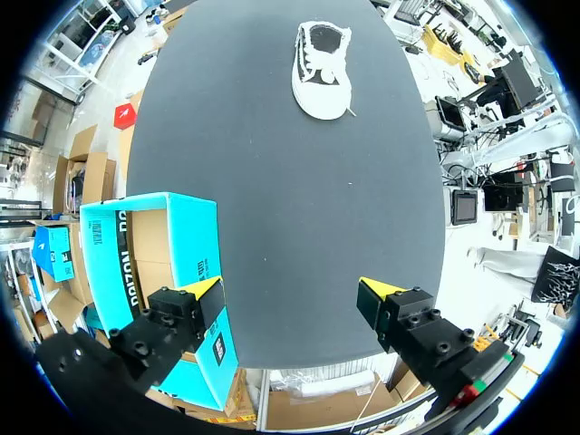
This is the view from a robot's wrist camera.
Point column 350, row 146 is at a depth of 32 cm.
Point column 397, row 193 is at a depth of 32 cm.
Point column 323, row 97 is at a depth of 27 cm.
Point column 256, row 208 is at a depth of 31 cm.
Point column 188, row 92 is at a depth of 31 cm.
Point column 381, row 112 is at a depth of 32 cm.
